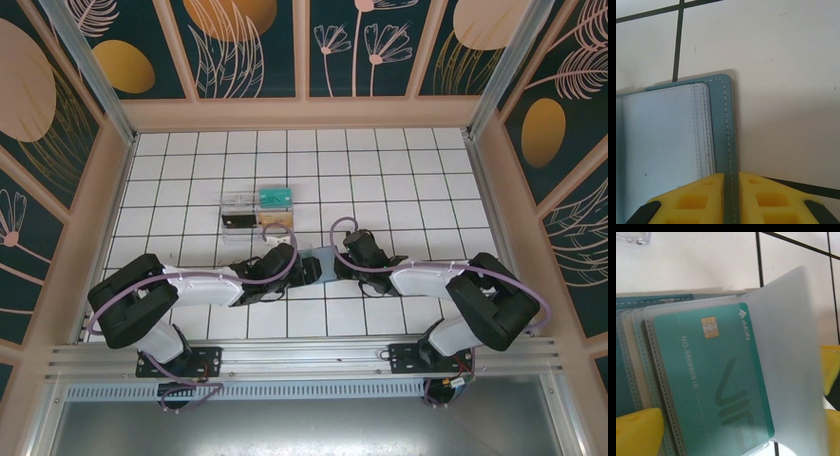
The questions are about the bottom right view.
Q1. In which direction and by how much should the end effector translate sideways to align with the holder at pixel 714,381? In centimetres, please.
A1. left: 1.5 centimetres

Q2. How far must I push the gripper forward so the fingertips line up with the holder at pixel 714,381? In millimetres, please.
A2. 20 millimetres

